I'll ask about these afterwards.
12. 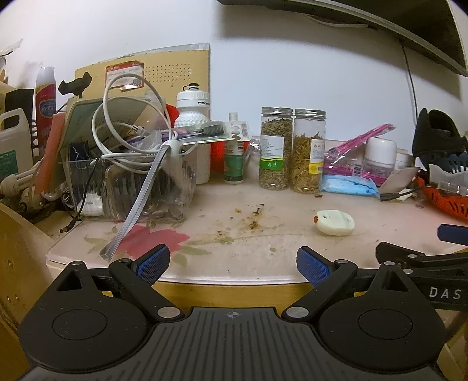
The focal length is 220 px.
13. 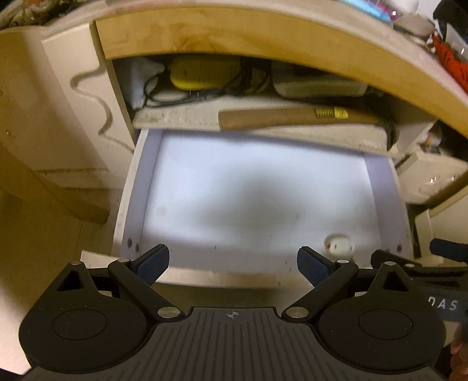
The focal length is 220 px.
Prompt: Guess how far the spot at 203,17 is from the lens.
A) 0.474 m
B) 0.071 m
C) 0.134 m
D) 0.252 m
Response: C

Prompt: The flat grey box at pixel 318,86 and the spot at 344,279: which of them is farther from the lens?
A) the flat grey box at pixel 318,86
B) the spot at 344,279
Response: A

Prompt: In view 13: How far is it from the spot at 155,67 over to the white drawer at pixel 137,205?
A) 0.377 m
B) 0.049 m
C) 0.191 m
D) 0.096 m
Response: C

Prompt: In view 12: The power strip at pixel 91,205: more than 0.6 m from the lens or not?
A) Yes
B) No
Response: B

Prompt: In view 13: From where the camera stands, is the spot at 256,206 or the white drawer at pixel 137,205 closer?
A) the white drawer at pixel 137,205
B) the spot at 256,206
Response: A

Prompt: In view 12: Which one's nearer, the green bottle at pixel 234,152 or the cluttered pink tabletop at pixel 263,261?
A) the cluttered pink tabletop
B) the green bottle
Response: A

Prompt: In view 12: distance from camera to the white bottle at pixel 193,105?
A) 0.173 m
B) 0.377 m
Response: B

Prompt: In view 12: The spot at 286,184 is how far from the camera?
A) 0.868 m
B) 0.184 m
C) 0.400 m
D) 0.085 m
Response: C

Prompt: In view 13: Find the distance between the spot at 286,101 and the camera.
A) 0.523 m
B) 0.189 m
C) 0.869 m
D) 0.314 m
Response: D

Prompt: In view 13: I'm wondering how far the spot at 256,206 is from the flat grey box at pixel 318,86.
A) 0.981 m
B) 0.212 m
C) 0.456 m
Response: B

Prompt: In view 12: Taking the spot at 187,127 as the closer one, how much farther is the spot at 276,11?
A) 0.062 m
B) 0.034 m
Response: A

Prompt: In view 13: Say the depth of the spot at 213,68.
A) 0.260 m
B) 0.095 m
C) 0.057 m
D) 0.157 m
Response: A

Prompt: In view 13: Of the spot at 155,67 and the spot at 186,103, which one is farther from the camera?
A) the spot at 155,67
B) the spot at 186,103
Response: B

